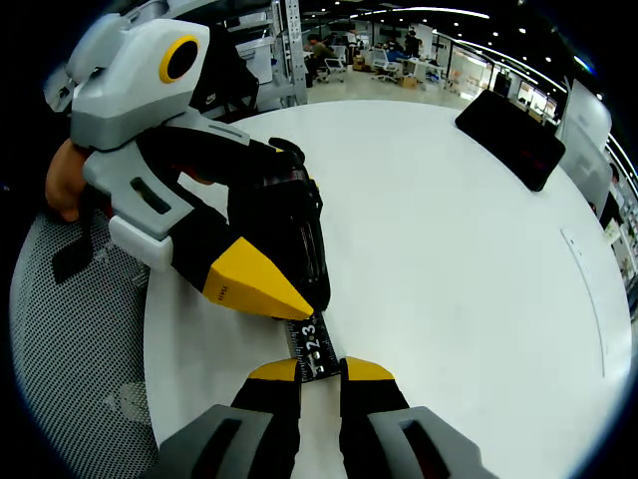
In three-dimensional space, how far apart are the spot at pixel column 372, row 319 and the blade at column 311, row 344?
0.051 meters.
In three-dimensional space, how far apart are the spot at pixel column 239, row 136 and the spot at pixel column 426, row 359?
0.216 meters.
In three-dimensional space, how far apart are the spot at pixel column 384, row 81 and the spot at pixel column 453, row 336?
4.174 meters.
